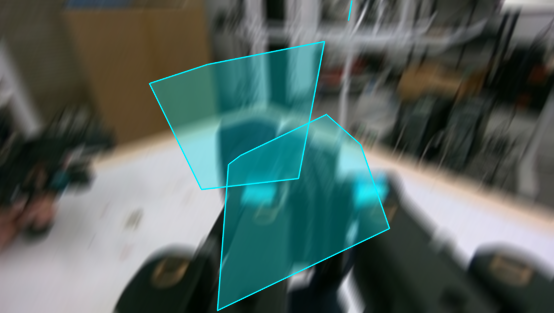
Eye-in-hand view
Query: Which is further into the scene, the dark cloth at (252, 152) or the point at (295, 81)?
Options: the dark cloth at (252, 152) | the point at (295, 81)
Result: the point at (295, 81)
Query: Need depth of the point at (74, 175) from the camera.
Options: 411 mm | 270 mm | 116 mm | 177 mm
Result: 270 mm
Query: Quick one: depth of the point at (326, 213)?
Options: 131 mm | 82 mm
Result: 82 mm
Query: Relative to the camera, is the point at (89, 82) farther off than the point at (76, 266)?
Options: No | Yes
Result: Yes
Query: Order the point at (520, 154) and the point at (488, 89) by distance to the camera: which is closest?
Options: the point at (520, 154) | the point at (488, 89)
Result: the point at (520, 154)
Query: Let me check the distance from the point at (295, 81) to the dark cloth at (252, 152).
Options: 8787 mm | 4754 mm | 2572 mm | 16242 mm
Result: 2572 mm
